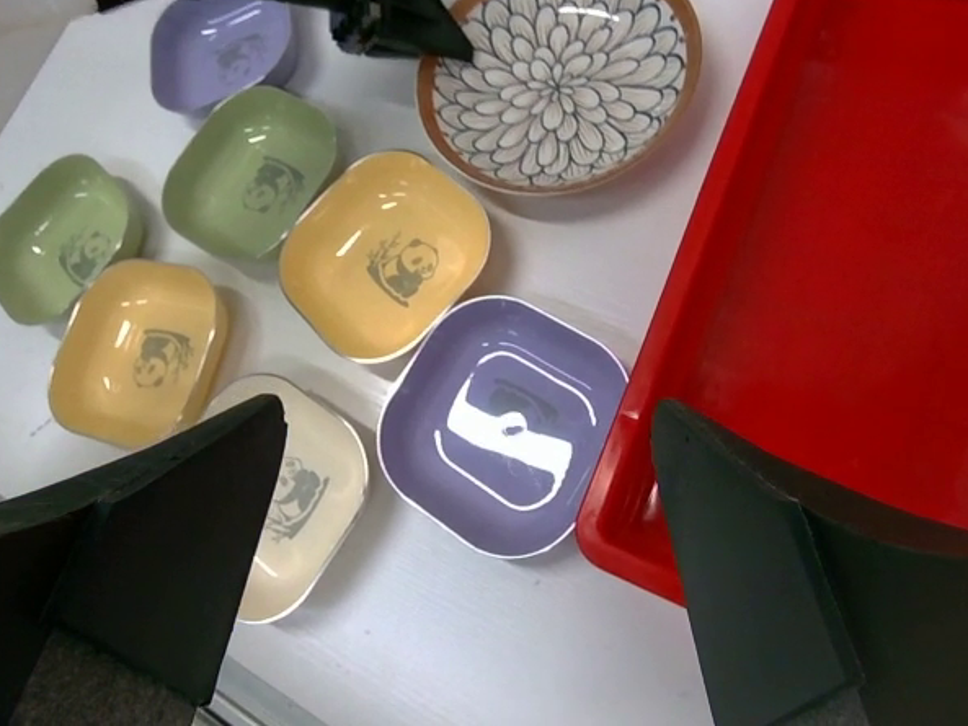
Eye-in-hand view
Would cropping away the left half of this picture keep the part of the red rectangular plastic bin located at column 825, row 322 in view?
Yes.
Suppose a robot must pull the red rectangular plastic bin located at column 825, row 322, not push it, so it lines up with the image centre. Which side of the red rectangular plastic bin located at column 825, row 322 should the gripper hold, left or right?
Left.
